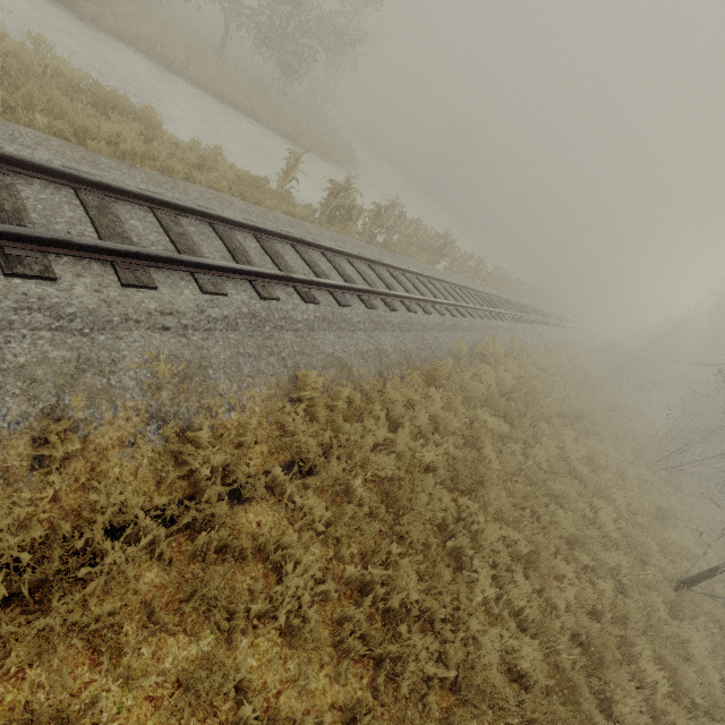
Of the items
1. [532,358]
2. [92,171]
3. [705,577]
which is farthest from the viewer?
[532,358]

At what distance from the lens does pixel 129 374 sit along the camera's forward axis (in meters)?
3.67

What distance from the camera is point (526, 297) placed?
33562 mm

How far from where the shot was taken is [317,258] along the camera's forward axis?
28.0 ft

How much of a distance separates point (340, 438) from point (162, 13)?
28207 millimetres

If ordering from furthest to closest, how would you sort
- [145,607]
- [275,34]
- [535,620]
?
[275,34] → [535,620] → [145,607]

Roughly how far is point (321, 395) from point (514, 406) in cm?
778

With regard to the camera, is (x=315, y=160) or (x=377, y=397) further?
(x=315, y=160)

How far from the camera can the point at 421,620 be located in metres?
4.01

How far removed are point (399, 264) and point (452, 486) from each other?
8.49 metres

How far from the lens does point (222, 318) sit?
5.03m

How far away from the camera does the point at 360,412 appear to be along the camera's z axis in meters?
6.38

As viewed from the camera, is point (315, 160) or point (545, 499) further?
point (315, 160)

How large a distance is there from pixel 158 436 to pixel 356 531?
2.65 meters

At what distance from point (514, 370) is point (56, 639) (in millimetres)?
13371

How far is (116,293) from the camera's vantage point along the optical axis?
410 centimetres

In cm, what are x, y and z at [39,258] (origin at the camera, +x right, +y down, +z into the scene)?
(-333, -107, 374)

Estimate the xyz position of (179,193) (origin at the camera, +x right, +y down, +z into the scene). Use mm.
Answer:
(-3545, -3281, 7023)

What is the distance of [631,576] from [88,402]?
9746 millimetres

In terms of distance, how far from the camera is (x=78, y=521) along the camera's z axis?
2.98 m

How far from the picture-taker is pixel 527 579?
19.5 feet

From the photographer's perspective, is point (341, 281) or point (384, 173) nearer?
point (341, 281)
